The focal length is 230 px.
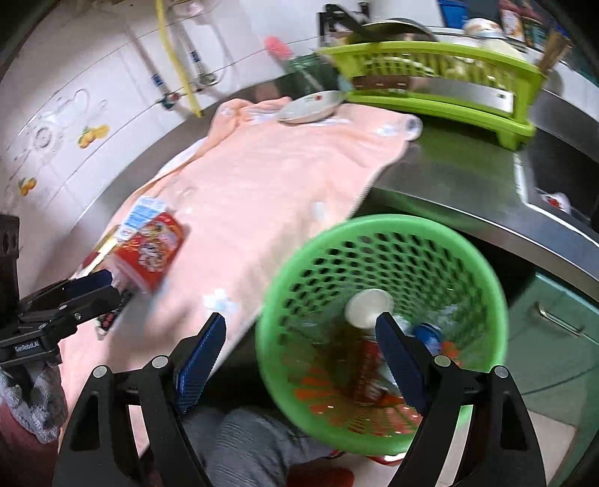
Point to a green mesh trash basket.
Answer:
(385,295)

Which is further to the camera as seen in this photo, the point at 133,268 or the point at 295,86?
the point at 295,86

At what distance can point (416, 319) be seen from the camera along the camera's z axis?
14.82 inches

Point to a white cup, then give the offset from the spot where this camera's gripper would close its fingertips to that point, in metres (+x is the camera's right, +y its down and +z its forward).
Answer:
[369, 309], offset (0.116, 0.054, 0.234)

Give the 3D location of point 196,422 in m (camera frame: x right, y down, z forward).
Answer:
(-0.163, 0.267, 0.270)

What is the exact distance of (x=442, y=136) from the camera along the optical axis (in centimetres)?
31.7

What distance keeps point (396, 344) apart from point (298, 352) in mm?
208

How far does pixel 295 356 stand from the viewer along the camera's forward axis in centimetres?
26.0

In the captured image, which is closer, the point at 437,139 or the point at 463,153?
the point at 463,153

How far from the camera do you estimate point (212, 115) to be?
0.602m

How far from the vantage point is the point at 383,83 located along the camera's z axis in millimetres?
309

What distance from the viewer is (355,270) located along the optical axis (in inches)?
13.47

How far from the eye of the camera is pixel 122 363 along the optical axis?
8.57 inches

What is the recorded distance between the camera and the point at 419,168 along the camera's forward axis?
28.1cm

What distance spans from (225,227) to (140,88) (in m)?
0.569

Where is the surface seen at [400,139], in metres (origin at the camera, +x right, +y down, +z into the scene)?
(0.160, -0.182, 0.306)

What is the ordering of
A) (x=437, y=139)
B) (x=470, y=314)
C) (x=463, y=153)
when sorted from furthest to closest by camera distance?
1. (x=437, y=139)
2. (x=463, y=153)
3. (x=470, y=314)

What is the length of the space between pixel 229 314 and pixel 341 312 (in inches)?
8.27

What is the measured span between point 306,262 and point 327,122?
14.04 inches
